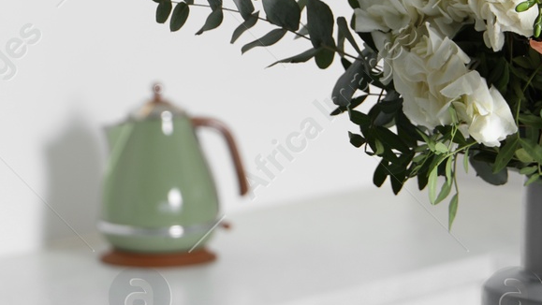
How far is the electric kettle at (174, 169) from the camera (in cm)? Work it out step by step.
Edges: (157, 84), (157, 267)
Real span ≈ 30.4 cm
Apparent span = 267 - 84 = 183 px
Focal length ≈ 1650 px
Depth = focal length × real span / apparent span = 1650 × 30.4 / 183 = 274.1 cm
